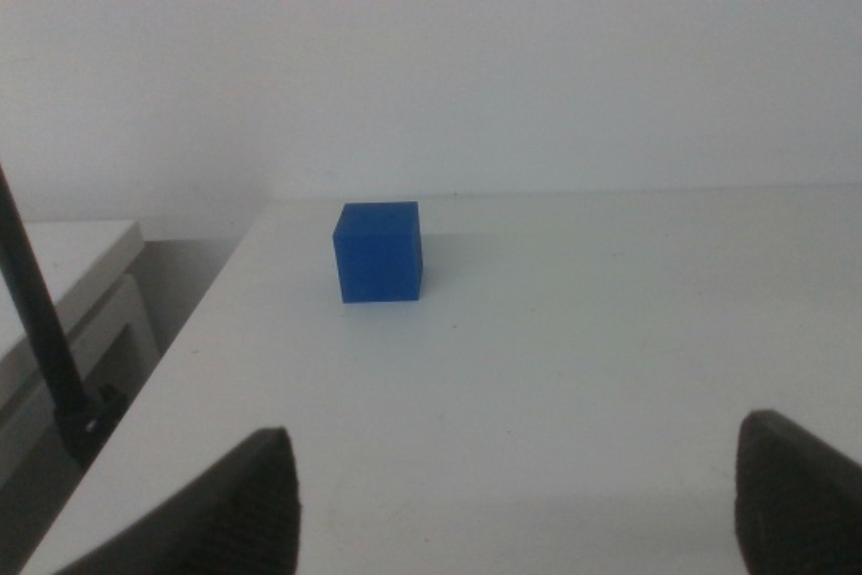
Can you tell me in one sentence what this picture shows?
A blue cube sits on a white tabletop in front of a plain pale wall, with two dark gripper fingers reaching in from the bottom of the view.

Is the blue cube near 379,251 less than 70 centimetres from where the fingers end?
Yep

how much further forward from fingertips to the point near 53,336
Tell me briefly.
Around 31.7 centimetres forward.

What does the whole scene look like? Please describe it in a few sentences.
A mostly bare white table stands against a plain pale wall, with a single blue cube resting on it towards the back, left of centre. Two dark, blurry gripper fingers show at the bottom left and bottom right. On the left there is a slanted-looking black post beside the table, and beyond it another white surface.

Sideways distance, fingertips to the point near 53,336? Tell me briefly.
28.4 centimetres left to line up with the point near 53,336.

